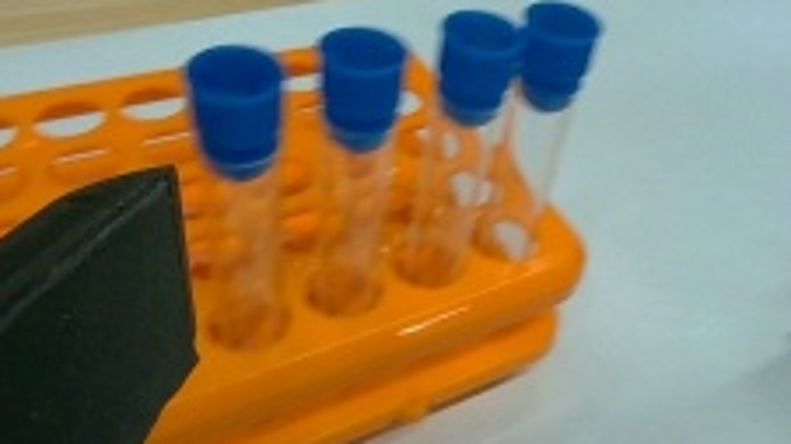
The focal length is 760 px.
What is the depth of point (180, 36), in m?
0.344
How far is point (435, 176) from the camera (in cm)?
16.6
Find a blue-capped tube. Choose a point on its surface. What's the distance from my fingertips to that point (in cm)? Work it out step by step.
Where the fingertips would meet: at (555, 219), depth: about 11.4 cm
Blue-capped tube: at (477, 47), depth: about 14.4 cm
Ahead = object depth - fingertip depth = 14.4 - 11.4 = 3.0 cm
Right of the fingertips: about -1.2 cm
Down from the fingertips: about -3.1 cm
Straight-line distance = sqrt(ahead^2 + right^2 + down^2) = sqrt(3.0^2 + (-1.2)^2 + (-3.1)^2) = 4.5 cm
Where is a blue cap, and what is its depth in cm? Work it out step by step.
Location: (362, 54)
Edges: (362, 29), (362, 148)
Apparent size = 148 - 29 = 119 px
Real size: about 2.2 cm
Distance = focal length * real size / apparent size = 760 * 2.2 / 119 = 14.1 cm
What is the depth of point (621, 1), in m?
0.435
